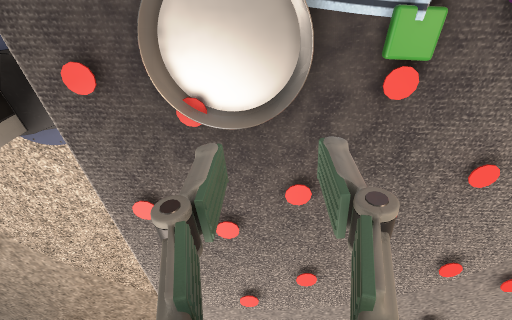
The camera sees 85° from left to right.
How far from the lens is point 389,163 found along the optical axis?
52.8 centimetres

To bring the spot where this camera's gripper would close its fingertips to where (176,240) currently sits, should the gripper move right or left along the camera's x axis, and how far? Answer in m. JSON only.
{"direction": "left", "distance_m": 0.033}

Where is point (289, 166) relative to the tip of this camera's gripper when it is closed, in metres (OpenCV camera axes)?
(0.057, 0.005, 0.403)

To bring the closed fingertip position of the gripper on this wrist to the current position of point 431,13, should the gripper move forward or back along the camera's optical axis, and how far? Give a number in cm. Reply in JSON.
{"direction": "forward", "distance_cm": 23.7}

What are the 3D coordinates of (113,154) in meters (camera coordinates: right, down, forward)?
(-0.274, -0.011, 0.536)

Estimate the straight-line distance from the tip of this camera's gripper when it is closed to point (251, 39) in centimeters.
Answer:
33.1

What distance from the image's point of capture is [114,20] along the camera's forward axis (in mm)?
407

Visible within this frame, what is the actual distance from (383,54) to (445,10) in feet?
0.288

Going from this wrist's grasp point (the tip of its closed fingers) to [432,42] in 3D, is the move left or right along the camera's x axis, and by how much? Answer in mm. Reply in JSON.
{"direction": "right", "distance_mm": 241}

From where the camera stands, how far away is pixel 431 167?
53.0 cm

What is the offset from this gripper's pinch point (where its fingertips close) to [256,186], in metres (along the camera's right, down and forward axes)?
(-0.007, 0.047, 0.432)

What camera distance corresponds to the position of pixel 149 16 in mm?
379

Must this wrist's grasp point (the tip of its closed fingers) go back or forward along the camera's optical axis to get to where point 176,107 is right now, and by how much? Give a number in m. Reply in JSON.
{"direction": "forward", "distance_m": 0.295}

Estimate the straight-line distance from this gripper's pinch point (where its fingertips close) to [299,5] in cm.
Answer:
31.4

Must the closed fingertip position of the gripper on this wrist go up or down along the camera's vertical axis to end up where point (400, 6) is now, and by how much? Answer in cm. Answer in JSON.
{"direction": "up", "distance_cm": 21.3}

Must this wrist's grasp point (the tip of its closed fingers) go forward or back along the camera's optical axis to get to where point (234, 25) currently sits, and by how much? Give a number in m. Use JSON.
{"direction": "forward", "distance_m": 0.265}

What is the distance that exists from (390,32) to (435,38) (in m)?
0.063

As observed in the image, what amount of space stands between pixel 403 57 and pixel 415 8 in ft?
0.205

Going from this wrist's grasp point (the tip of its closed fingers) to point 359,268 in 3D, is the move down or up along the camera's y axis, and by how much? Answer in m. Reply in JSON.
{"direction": "down", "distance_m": 0.023}

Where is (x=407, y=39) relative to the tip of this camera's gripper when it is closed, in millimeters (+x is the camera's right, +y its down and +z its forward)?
(205, -177, 255)
